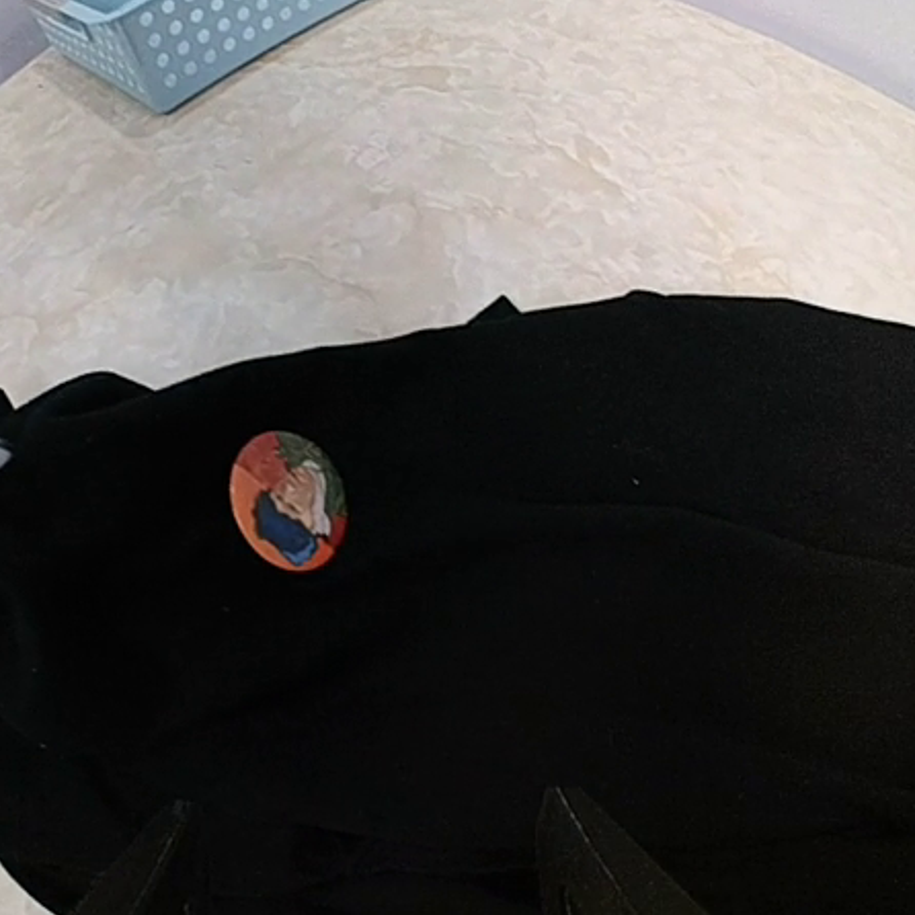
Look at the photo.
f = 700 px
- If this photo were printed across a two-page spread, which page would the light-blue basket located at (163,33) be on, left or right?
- left
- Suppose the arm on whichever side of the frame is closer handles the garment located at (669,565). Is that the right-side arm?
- yes
